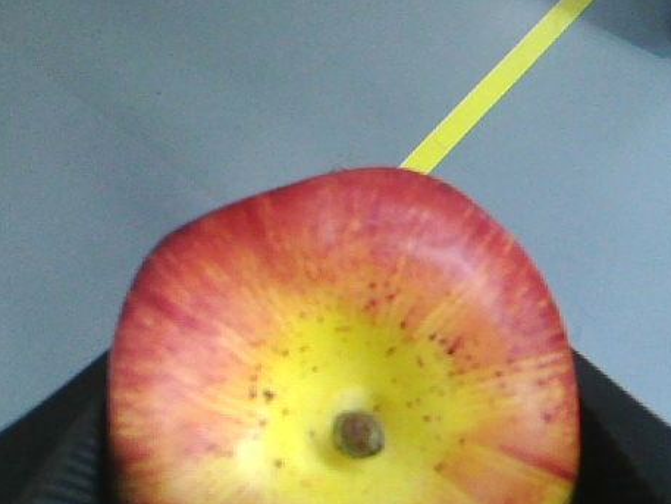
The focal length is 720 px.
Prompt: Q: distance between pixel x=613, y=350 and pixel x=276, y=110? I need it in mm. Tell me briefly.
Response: The straight-line distance between pixel x=613, y=350 and pixel x=276, y=110 is 772 mm.

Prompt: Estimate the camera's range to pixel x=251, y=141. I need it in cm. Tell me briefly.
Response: The distance from the camera to pixel x=251, y=141 is 142.1 cm.

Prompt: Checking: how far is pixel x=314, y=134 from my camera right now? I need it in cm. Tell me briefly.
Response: The camera is separated from pixel x=314, y=134 by 140.9 cm.

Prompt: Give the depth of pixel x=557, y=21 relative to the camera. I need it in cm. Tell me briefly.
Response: Pixel x=557, y=21 sits 145.6 cm from the camera.

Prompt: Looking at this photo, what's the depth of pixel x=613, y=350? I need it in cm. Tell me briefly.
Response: The range from the camera to pixel x=613, y=350 is 112.6 cm.

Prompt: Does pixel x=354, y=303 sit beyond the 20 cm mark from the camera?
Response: no

